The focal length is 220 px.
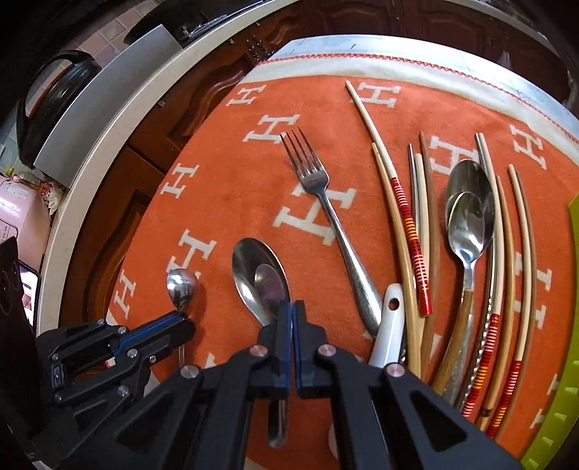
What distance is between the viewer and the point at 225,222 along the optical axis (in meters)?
0.18

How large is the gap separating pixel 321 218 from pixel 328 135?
0.267 feet

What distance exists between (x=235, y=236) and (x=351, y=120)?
145mm

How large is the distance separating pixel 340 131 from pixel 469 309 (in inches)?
6.58

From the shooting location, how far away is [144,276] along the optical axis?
19.9 centimetres

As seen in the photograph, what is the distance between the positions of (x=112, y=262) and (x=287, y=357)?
1.241ft

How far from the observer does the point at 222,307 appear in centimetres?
15.4

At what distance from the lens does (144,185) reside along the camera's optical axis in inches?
12.20

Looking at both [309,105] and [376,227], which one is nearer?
[376,227]

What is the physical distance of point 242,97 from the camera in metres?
0.25

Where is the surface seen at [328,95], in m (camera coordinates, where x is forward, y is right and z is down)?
(0.195, 0.039, -0.164)

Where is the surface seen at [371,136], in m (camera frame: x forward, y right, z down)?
(0.159, 0.066, -0.092)

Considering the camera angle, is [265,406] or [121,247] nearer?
[265,406]

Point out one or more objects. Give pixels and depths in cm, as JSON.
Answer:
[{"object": "white ceramic spoon", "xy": [389, 325], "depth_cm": 10.7}, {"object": "fork", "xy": [322, 203], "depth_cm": 15.3}, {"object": "big steel soup spoon", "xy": [259, 278], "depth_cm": 14.3}]

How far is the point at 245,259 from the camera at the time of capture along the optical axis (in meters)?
0.15

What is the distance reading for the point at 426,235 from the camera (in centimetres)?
11.8

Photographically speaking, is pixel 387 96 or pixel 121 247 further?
pixel 121 247

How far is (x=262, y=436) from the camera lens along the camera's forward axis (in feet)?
0.37
